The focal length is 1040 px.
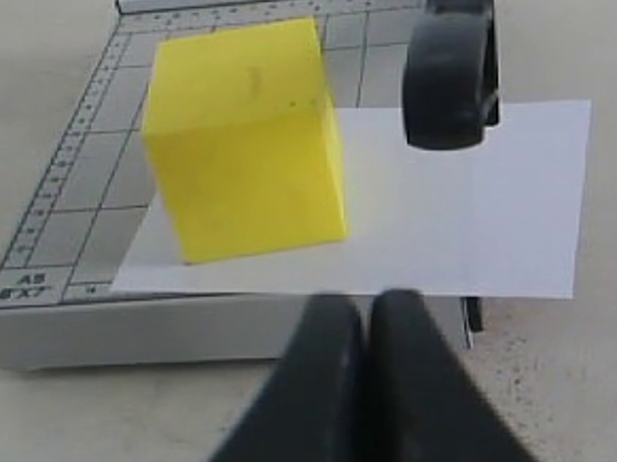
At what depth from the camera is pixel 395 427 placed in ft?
0.299

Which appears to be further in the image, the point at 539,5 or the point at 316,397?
the point at 539,5

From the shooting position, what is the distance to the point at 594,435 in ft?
1.141

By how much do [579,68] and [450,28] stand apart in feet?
0.869

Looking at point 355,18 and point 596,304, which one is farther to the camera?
point 355,18

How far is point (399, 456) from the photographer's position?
8.7 cm

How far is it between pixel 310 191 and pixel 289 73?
4.2 cm

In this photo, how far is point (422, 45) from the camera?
0.770 ft

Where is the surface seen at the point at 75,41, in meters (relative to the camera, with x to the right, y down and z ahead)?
(-0.133, -0.109, 0.598)

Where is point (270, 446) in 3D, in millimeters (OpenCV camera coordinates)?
(-3, 17, 87)

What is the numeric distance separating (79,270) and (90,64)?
0.212 m

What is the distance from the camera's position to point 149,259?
0.394 metres

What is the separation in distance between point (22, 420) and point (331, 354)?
32.4cm

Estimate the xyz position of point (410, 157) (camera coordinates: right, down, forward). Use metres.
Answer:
(0.040, -0.028, 0.408)

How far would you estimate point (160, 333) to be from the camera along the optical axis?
387mm

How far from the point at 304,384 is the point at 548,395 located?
11.11 inches

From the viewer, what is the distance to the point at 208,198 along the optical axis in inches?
14.38

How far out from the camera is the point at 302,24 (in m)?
0.382

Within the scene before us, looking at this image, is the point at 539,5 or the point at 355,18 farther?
the point at 539,5

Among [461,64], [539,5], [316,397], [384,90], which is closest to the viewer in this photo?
[316,397]

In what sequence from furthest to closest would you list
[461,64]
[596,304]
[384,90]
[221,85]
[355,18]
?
[355,18], [384,90], [596,304], [221,85], [461,64]

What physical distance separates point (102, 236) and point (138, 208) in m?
0.018

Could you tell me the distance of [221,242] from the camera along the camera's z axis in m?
0.379
